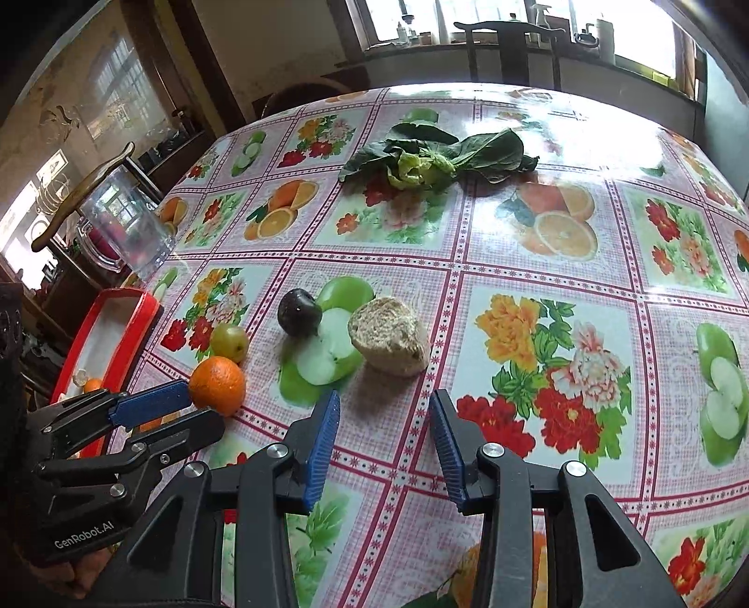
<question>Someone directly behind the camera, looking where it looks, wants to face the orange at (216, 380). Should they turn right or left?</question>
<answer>Left</answer>
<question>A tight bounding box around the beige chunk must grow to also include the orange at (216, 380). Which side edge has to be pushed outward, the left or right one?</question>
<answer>Left</answer>
